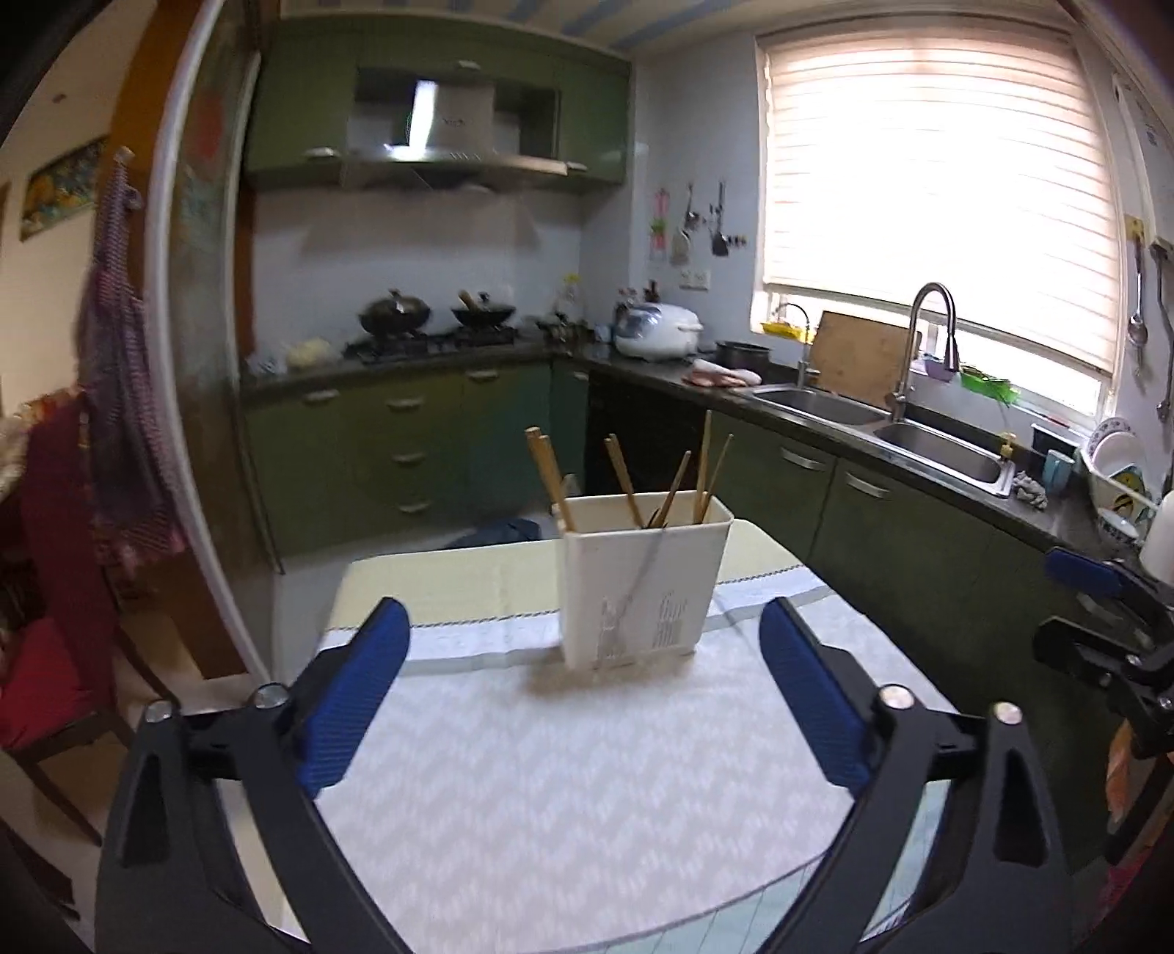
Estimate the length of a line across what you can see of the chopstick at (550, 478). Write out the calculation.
True size ≈ 8.3 cm
Opposite edges: (534, 427), (566, 529)
Size in pixels = √((566 − 534)² + (529 − 427)²) = 107 px
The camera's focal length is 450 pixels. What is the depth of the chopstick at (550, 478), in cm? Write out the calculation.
Depth = focal length × true size / size in pixels = 450 × 8.3 / 107 = 34.9 cm
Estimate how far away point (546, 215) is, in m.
2.15
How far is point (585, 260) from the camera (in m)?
2.29
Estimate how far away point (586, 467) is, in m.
1.82
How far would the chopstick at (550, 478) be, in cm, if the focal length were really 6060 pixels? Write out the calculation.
Depth = focal length × true size / size in pixels = 6060 × 8.3 / 107 = 470.1 cm
